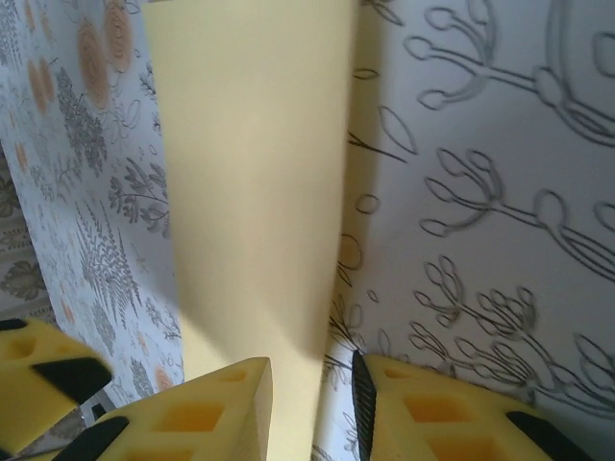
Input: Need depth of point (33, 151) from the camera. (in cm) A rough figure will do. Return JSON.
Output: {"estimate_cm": 37}
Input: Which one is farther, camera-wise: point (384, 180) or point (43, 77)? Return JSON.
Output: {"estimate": "point (43, 77)"}
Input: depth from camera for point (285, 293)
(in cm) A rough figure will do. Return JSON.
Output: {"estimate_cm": 11}
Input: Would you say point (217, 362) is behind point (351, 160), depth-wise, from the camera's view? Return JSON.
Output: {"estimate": true}
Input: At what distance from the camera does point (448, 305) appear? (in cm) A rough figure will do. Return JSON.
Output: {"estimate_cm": 7}
